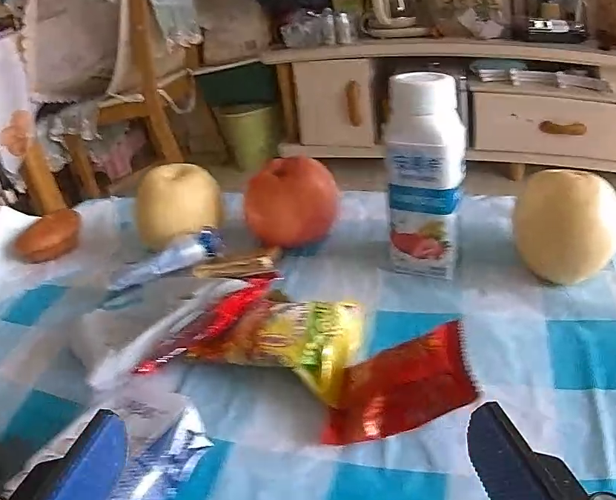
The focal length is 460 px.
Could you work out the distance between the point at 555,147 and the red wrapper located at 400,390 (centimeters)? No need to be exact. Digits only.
126

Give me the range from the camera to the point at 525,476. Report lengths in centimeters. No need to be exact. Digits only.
8

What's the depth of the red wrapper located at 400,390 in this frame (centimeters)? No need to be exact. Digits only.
20

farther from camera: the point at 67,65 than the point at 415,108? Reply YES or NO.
YES.

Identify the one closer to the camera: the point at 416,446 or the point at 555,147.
point at 416,446

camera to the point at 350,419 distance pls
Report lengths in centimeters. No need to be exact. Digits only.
21

